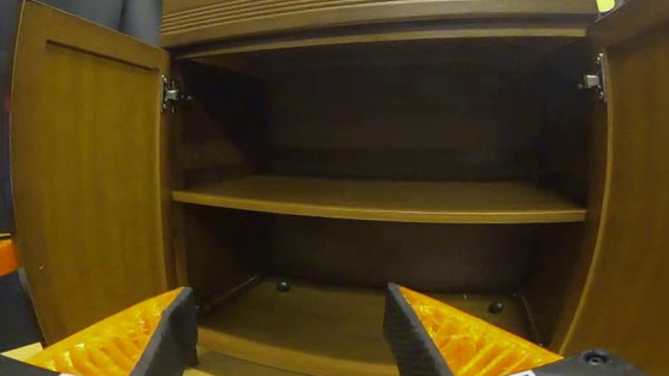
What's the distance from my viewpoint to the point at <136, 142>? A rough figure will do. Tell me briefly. Around 46 centimetres.
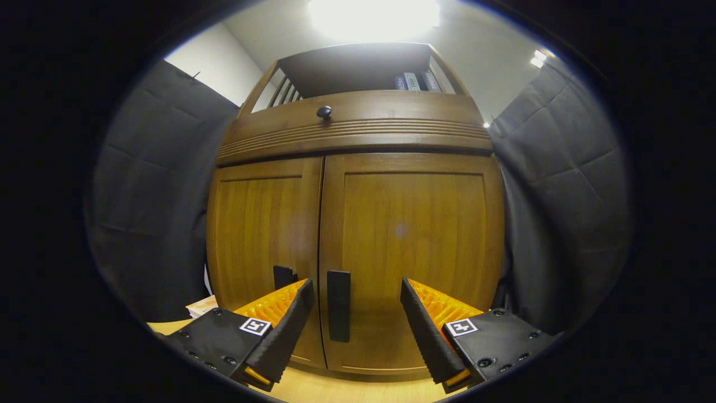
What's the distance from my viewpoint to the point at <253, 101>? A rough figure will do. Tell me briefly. Around 38 centimetres.
